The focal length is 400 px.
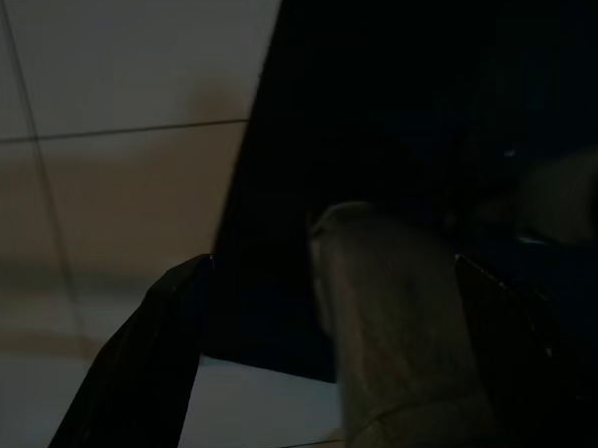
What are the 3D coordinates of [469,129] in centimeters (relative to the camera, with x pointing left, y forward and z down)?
(-24.6, 56.0, -13.5)

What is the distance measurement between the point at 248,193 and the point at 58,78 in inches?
11.70

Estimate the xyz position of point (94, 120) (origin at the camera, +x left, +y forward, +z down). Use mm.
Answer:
(281, 542, -142)

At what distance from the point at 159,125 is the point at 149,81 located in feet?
0.199

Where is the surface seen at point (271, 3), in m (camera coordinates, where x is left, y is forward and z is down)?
(0.036, 0.523, -0.296)

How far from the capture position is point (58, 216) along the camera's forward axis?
1.842 feet

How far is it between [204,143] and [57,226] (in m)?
0.243

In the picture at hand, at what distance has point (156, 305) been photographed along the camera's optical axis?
0.079 m

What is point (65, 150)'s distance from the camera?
0.547m

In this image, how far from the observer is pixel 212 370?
2.014ft

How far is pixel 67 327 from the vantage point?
1.924 feet

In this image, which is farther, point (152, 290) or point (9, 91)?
point (9, 91)

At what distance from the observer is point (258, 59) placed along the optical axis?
0.539m

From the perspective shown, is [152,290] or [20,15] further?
[20,15]

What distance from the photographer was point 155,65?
20.92 inches

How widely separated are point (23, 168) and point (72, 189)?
0.070 m

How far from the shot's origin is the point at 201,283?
0.099 m

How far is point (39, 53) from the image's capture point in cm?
51.9

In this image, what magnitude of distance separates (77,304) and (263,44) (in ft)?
1.515

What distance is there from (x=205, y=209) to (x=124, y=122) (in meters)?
0.162
